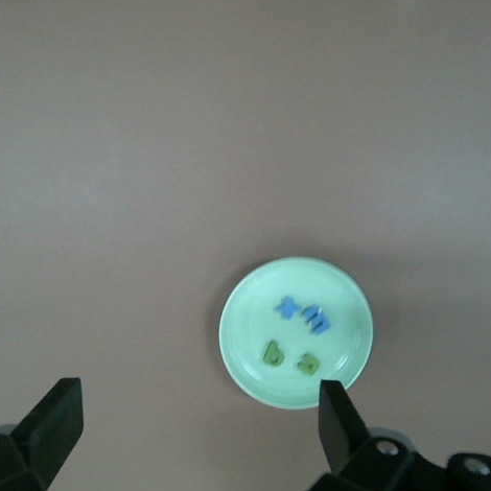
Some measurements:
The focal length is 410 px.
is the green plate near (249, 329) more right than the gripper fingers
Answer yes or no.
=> yes
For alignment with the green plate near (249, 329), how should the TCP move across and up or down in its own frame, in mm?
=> 41 right, 78 down
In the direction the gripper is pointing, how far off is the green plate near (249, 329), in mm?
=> 377
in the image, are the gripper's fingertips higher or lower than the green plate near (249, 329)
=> lower
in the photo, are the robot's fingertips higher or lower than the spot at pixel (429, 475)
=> higher
